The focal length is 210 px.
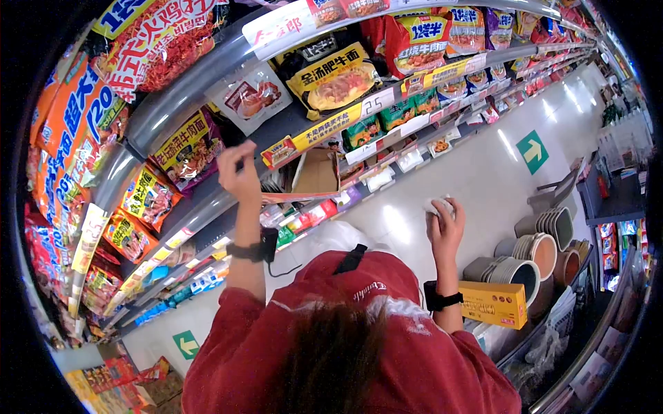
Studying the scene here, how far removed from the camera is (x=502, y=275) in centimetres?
75.6

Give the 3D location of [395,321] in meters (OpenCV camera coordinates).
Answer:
(0.065, 0.133, 0.210)

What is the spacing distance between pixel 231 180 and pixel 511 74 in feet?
3.92

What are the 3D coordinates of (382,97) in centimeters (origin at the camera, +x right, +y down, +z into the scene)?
(9.0, -22.0, 38.7)

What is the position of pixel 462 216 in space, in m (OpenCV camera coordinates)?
(0.251, 0.022, 0.378)

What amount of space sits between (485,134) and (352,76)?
132.1 centimetres

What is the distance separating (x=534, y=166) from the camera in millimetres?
1180

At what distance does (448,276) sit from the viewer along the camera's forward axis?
0.37 metres

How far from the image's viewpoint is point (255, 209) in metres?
0.34

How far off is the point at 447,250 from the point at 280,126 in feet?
1.35

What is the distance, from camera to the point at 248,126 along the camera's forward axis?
0.39 m

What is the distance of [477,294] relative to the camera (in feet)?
2.67

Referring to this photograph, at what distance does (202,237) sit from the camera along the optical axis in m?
0.65

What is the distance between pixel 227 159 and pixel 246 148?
0.111ft

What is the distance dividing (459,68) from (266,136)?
49.0 cm

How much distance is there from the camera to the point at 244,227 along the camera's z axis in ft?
1.09

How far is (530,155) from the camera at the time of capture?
1.21 metres
